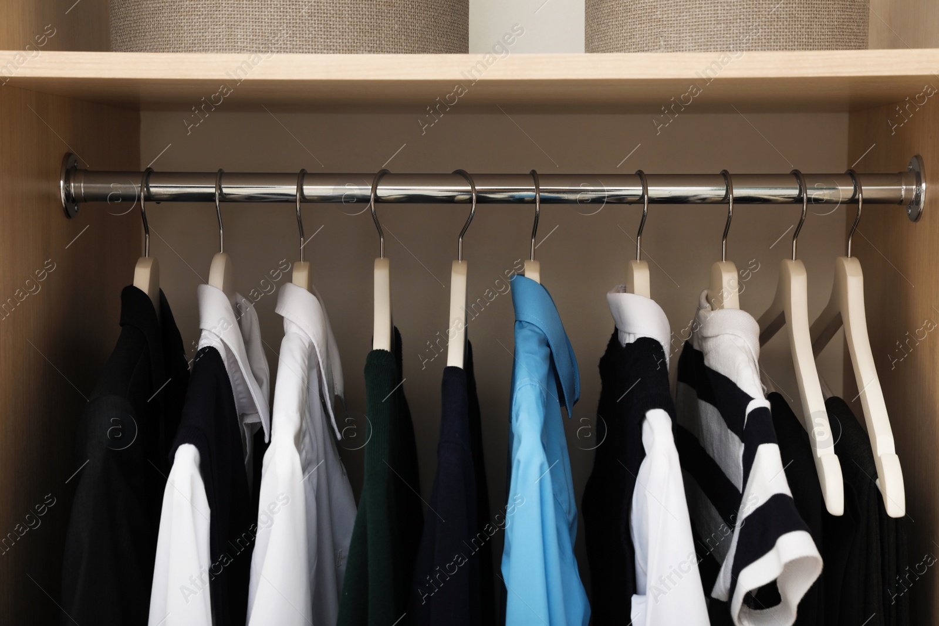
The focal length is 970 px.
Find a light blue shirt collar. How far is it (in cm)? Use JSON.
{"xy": [553, 330], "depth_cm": 68.7}
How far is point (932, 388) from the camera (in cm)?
71.5
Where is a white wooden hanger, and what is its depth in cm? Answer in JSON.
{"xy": [862, 367], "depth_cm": 70.3}
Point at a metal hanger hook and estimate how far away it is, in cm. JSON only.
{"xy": [298, 211], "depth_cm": 74.1}
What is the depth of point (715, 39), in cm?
67.0
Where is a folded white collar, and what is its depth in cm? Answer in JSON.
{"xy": [237, 354], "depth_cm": 70.0}
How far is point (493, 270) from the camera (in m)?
0.92
